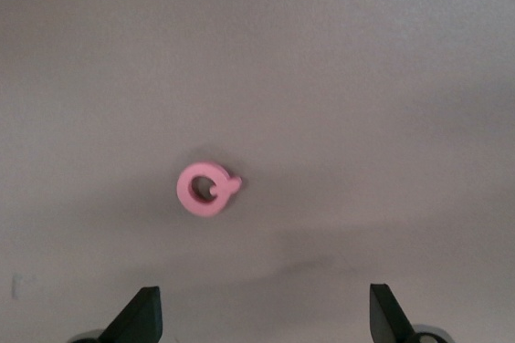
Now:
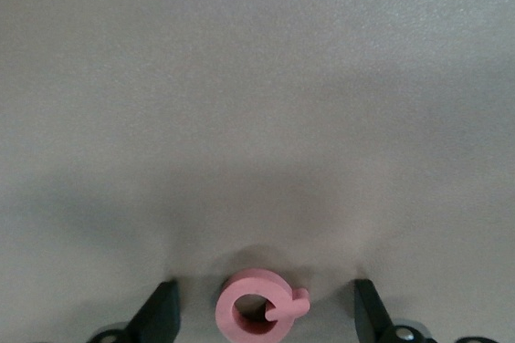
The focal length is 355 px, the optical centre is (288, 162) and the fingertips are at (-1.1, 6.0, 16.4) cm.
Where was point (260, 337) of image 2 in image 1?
[206, 206]
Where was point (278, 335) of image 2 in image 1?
[218, 205]
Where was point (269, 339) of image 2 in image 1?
[212, 208]
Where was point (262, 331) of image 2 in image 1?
[208, 202]
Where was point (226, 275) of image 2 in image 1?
[186, 164]
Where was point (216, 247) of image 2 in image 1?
[182, 145]
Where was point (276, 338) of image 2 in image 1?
[217, 207]
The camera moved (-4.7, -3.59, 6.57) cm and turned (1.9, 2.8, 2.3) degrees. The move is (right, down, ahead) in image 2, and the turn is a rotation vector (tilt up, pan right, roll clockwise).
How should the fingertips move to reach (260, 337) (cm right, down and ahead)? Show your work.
In image 1: (206, 206)
Lens distortion: small
Without the rotation = (206, 206) rotated by (-1.9, -2.8, -2.3) degrees = (189, 222)
Shift in y = 222 − 337 = -115 px
Pixels from centre = 222 − 162 = 60 px
Depth = (focal length × move down − pixels from centre × move ahead) ÷ shift = (355 × (-3.59) − 60 × 6.57) ÷ (-115) = (-1274.45 − 394.2) ÷ (-115) = -1668.65 ÷ (-115) = 14.5 cm
Right of the camera = (x − centre x) × depth ÷ focal length = (260 − 288) × 14.5 ÷ 355 = -1.1 cm
Down from the camera = (y − centre y) × depth ÷ focal length = (337 − 162) × 14.5 ÷ 355 = 7.1 cm
From the fingertips = (right, down, depth) − fingertips = (-1.1, 7.1, 14.5) − (-1.1, 6.0, 16.4) = (0.0, 1.1, -1.9) cm
Would closing now pinch that exact spot? yes
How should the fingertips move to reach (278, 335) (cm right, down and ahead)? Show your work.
In image 1: (218, 205)
Lens distortion: small
Without the rotation = (218, 205) rotated by (-1.9, -2.8, -2.3) degrees = (201, 221)
Shift in y = 221 − 335 = -114 px
Pixels from centre = 221 − 162 = 59 px
Depth = (focal length × move down − pixels from centre × move ahead) ÷ shift = (355 × (-3.59) − 59 × 6.57) ÷ (-114) = (-1274.45 − 387.63) ÷ (-114) = -1662.08 ÷ (-114) = 14.6 cm
Right of the camera = (x − centre x) × depth ÷ focal length = (278 − 288) × 14.6 ÷ 355 = -0.4 cm
Down from the camera = (y − centre y) × depth ÷ focal length = (335 − 162) × 14.6 ÷ 355 = 7.1 cm
From the fingertips = (right, down, depth) − fingertips = (-0.4, 7.1, 14.6) − (-1.1, 6.0, 16.4) = (0.7, 1.1, -1.8) cm
Would closing now pinch that exact spot? yes
